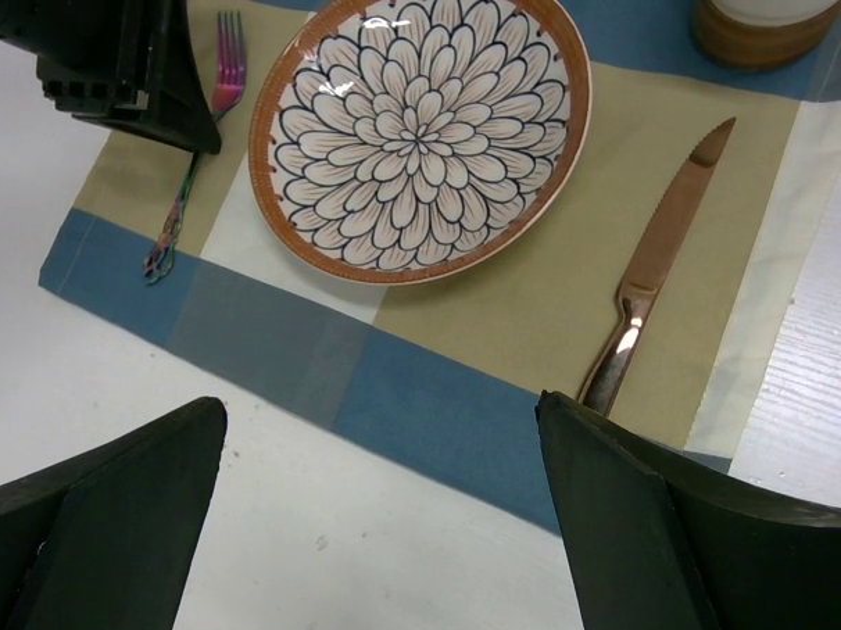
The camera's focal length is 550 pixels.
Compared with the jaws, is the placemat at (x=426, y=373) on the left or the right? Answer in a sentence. From the hand's current position, the placemat at (x=426, y=373) is to the right.
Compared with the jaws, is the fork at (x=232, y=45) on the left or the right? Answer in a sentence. From the hand's current position, the fork at (x=232, y=45) is to the left.
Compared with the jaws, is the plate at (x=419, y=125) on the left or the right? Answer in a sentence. From the hand's current position, the plate at (x=419, y=125) is to the right.
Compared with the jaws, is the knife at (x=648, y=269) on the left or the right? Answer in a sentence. From the hand's current position, the knife at (x=648, y=269) is to the right.
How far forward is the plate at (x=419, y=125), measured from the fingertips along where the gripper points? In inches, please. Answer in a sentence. Only counting the approach direction, the plate at (x=419, y=125) is forward of the fingertip plane by 9.4 inches.
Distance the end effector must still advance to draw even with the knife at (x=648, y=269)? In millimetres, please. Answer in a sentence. The forward distance from the fingertips along the gripper's axis to the knife at (x=648, y=269) is 129 millimetres.
